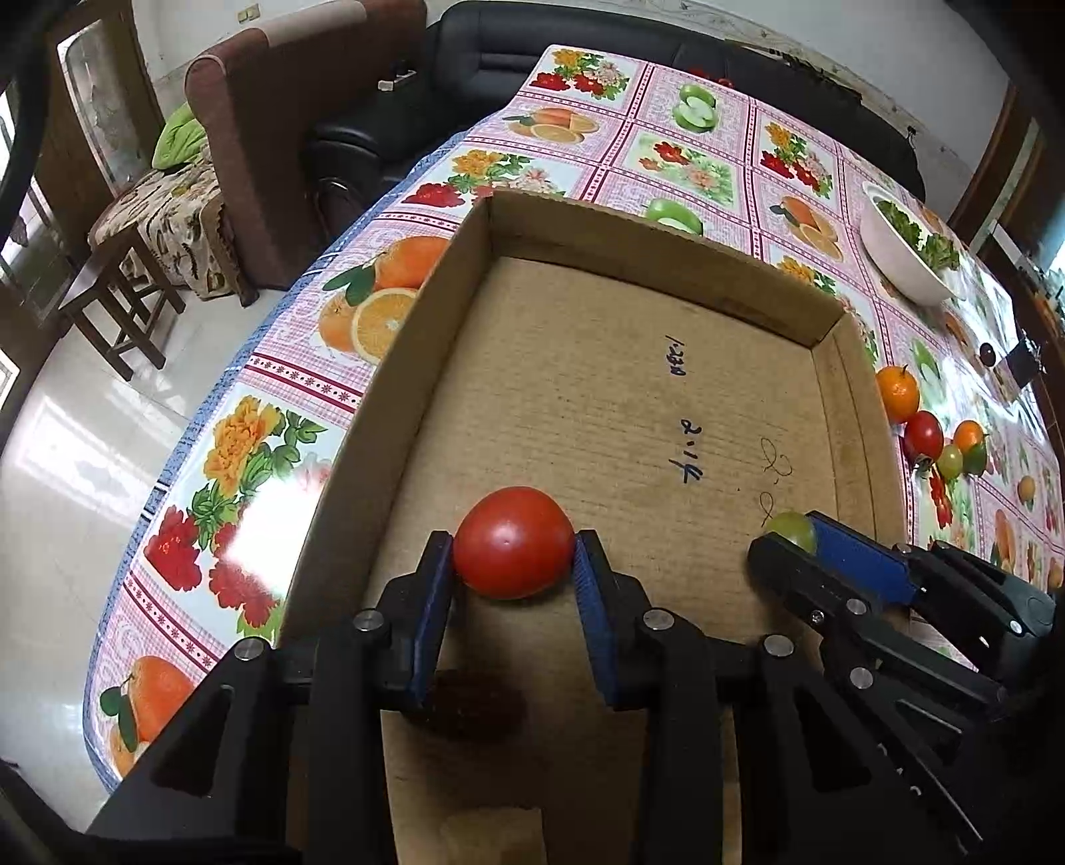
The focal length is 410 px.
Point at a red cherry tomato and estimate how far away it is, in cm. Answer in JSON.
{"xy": [516, 541], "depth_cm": 10.5}
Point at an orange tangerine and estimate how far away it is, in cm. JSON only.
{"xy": [379, 317], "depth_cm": 17.7}
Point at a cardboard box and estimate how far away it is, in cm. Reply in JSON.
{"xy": [530, 364], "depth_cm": 16.7}
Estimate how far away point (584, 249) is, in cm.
18.6
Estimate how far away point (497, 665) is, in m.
0.115
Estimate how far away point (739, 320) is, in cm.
18.9
